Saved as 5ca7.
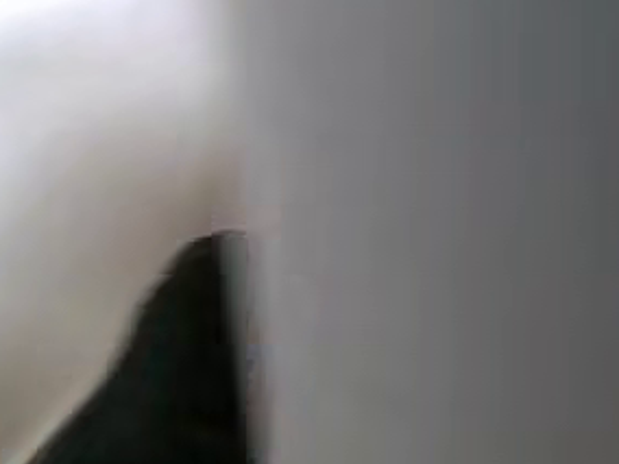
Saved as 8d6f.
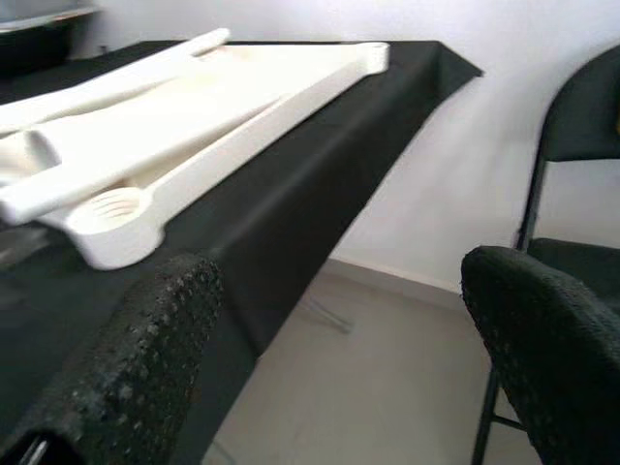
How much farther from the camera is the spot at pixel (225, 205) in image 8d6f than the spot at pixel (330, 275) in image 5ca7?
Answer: 10.6 inches.
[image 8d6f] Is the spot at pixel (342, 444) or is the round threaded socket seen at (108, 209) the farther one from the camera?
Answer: The spot at pixel (342, 444).
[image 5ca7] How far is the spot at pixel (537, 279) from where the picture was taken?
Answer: About 1.6 inches.
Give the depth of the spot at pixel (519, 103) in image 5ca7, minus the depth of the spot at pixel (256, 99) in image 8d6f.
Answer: -13.8 inches.
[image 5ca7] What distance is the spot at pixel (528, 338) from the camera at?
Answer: About 1.7 inches.
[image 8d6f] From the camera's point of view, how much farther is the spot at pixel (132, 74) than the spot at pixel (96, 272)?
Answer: About 10.1 inches.
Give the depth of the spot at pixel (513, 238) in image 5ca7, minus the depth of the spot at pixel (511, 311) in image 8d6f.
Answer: -1.5 inches.
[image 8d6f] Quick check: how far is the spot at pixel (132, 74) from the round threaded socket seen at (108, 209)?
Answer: About 13.3 inches.
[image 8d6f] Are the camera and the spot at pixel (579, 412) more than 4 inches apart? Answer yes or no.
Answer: No.
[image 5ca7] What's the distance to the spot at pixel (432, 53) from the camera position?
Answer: About 2.3 inches.
